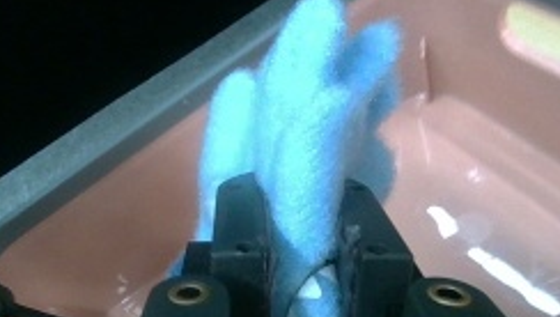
Prompt: camera to the spot at (313,258) distance pls
Tell me briefly.
Response: Looks like 7.9 centimeters.

Prompt: camera to the bin near (558,240) distance pls
Tell me briefly.
Response: Looks like 22.1 centimeters.

Prompt: camera to the spot at (444,12) distance pls
Tell me briefly.
Response: Looks like 24.4 centimeters.

Prompt: camera to the spot at (418,297) distance pls
Tell me briefly.
Response: Looks like 6.6 centimeters.

Prompt: camera to the spot at (444,93) distance pls
Tell me briefly.
Response: Looks like 28.2 centimeters.

